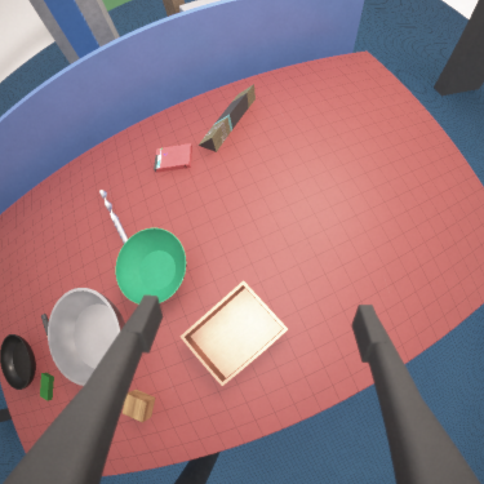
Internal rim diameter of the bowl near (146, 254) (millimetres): 110
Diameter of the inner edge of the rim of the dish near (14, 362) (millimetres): 100
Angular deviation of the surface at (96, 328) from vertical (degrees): 90
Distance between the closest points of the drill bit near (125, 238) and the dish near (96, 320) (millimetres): 83
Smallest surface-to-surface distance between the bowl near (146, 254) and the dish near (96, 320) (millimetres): 22
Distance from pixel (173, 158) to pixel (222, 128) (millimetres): 97
